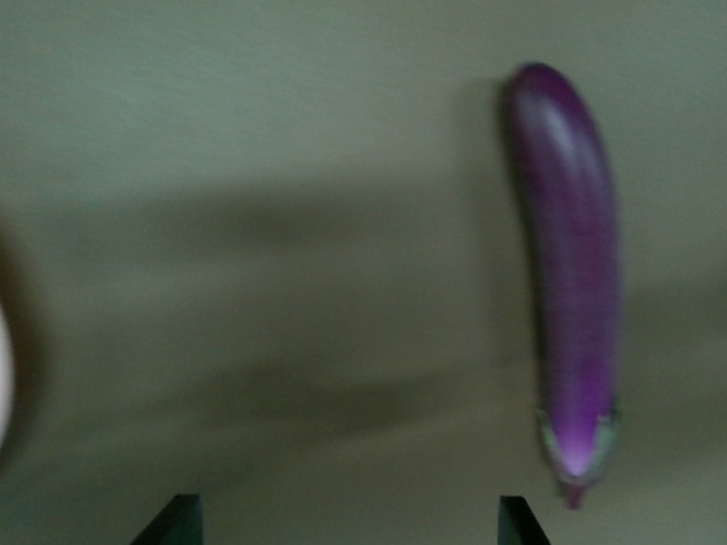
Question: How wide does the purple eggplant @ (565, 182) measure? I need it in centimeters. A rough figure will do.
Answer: 4cm.

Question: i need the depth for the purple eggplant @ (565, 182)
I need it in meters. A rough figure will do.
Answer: 0.22m.

